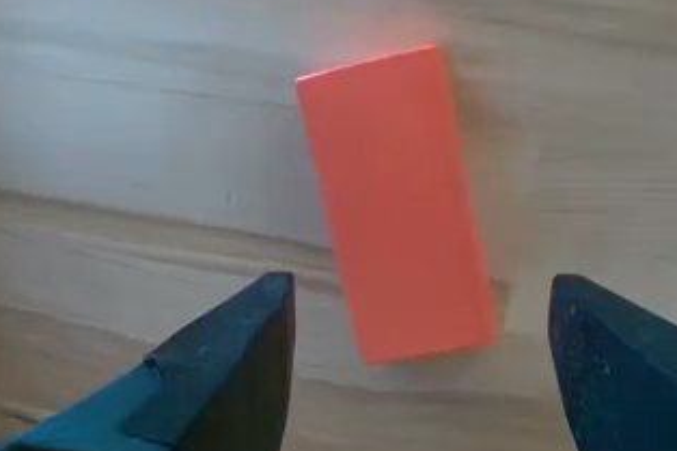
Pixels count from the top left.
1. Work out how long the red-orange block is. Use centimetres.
6.1 centimetres or so.
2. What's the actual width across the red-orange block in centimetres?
About 2.9 centimetres.
